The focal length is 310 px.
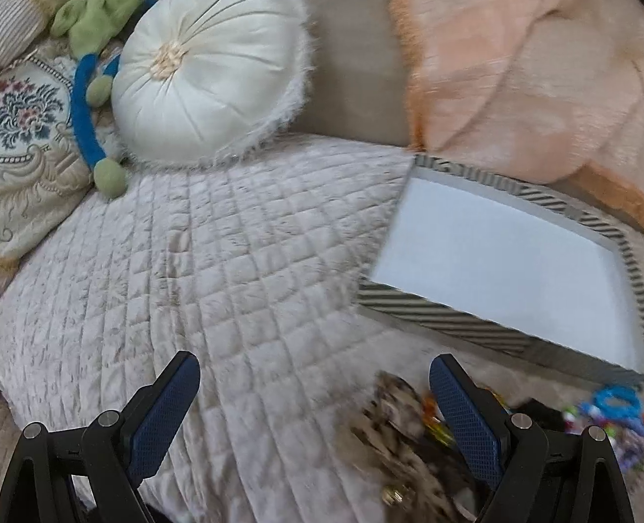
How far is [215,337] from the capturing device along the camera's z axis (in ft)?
0.806

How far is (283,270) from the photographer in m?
0.302

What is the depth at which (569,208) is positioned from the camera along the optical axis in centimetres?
31.8

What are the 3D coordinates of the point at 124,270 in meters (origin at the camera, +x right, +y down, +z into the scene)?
(-0.229, 0.008, 0.303)

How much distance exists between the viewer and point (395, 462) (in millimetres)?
170

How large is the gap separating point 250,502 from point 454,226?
0.342 m

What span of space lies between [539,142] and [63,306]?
70.3 cm

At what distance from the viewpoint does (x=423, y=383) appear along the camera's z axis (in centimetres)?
21.6

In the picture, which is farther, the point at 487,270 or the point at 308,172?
the point at 308,172

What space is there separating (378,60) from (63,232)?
23.62 inches

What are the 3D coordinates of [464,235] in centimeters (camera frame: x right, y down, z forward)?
(16.4, -3.2, 32.6)

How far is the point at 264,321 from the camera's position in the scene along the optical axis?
0.259 metres

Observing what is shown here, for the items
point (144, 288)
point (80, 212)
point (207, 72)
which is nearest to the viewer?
point (144, 288)

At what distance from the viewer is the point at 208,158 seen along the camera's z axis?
0.428 metres

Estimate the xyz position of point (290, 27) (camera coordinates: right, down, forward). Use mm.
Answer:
(-46, -363, 370)

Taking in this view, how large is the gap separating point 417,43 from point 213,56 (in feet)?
1.010

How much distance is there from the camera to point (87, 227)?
37.2 cm

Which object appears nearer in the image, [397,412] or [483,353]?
[397,412]

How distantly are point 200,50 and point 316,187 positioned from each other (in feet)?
0.953

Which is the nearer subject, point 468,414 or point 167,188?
point 468,414

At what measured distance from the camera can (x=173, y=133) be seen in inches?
15.75

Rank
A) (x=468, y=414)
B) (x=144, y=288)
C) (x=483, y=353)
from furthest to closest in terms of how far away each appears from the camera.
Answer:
1. (x=144, y=288)
2. (x=483, y=353)
3. (x=468, y=414)

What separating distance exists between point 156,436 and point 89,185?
0.563 meters
